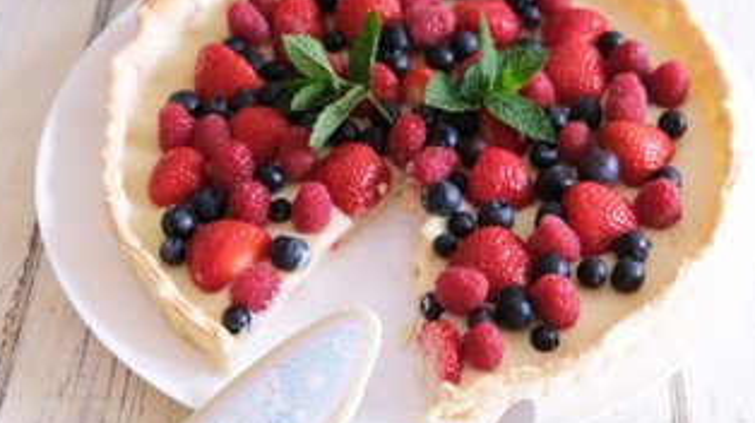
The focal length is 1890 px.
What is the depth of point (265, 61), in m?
0.784
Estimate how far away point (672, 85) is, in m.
0.769
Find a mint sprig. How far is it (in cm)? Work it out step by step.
Position in the image: (328, 80)
Opposite edges: (311, 147), (371, 13)
Span in pixels = sqrt((371 - 311)^2 + (147 - 13)^2) = 147 px
Physical span ≈ 5.9 cm
Depth = focal length * physical span / span in pixels = 1890 * 5.9 / 147 = 75.9 cm
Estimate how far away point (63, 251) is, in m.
0.723
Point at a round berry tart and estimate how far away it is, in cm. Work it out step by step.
Position in the image: (426, 135)
Opposite edges: (109, 111), (734, 169)
Span in pixels = sqrt((734 - 109)^2 + (169 - 111)^2) = 628 px
Physical span ≈ 25.1 cm
Depth = focal length * physical span / span in pixels = 1890 * 25.1 / 628 = 75.5 cm
